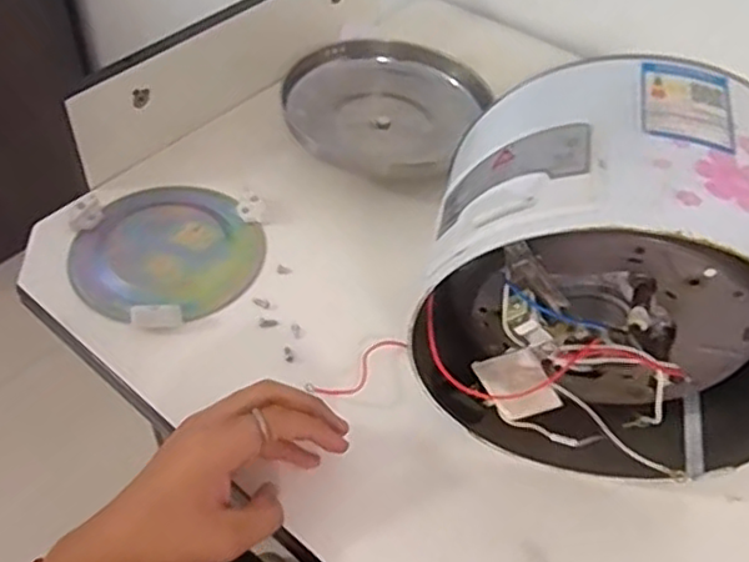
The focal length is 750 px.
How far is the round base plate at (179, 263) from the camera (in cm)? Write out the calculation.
Endpoints: (67, 255), (265, 254)
Physical size ≈ 16.3 cm
Apparent size = √((265 − 67)² + (255 − 254)²) = 198 px
Distance = focal length × physical size / apparent size = 750 × 16.3 / 198 = 61.7 cm
